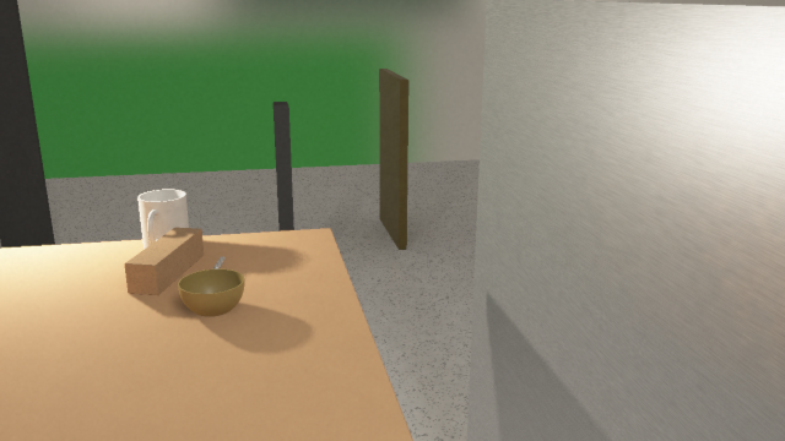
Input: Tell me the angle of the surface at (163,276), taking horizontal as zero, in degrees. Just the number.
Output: 90
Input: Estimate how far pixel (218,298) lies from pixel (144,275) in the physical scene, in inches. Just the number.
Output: 6.4
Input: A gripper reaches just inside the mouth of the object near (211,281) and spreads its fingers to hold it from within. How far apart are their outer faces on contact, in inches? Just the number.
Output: 3.6
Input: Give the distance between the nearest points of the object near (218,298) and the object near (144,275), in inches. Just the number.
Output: 2.3
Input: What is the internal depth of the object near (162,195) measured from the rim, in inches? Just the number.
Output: 3.7
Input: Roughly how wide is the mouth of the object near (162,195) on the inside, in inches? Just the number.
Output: 3.0
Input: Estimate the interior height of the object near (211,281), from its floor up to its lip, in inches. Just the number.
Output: 1.4
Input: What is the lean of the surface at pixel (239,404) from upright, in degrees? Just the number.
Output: 90
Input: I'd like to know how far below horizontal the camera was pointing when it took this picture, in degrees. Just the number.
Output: 18
